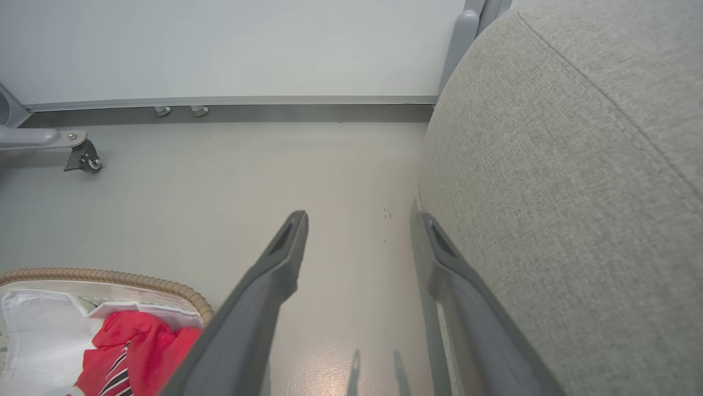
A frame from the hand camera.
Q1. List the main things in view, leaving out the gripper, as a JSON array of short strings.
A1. ["white board", "caster wheel", "grey upholstered furniture", "lined basket", "red fabric", "floor"]

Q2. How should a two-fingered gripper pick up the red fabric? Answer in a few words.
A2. Pinch a raised fold and lift gently.

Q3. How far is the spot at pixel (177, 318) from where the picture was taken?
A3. 28.1 cm

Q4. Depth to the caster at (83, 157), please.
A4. 50.5 cm

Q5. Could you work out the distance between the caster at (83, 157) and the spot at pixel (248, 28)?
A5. 40.9 cm

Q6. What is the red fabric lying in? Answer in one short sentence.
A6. The red fabric is lying in a white-lined basket.

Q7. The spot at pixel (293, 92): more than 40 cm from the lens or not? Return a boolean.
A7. true

